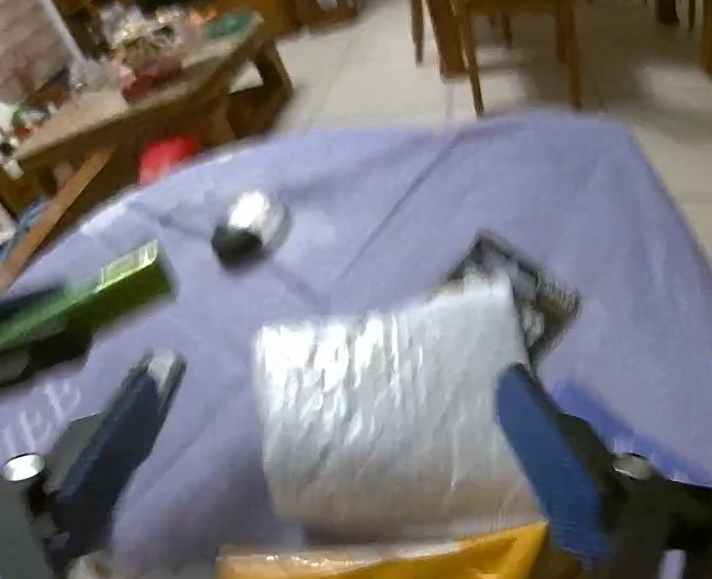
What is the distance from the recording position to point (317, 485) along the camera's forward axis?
0.13m

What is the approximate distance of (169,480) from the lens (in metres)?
0.18

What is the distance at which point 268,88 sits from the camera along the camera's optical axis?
2027 mm

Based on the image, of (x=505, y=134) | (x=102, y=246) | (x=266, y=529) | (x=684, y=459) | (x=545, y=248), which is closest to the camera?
(x=684, y=459)

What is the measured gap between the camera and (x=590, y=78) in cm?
154.2

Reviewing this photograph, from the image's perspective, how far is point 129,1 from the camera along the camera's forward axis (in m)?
2.78

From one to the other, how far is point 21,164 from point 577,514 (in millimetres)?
2602

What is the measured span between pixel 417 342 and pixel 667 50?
235.4 cm

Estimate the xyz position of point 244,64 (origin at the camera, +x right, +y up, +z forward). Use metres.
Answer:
(-0.457, 0.935, 1.665)

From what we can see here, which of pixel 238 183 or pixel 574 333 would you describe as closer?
pixel 574 333

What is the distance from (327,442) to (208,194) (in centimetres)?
23.3

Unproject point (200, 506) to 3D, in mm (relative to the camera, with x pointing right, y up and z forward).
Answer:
(-65, -95, 169)

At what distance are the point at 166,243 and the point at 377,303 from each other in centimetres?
16.9

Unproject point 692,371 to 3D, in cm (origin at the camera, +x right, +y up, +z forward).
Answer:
(13.3, -3.4, 13.8)

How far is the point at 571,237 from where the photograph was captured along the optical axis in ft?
0.65

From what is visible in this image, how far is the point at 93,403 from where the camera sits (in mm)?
220

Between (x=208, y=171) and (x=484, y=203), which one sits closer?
(x=484, y=203)

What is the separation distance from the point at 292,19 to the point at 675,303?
3.21 metres

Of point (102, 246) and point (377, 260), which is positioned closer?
point (377, 260)

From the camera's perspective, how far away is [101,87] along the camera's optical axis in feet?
6.27

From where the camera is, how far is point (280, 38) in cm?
280.4

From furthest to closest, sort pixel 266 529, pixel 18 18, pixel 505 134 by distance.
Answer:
pixel 18 18 > pixel 505 134 > pixel 266 529
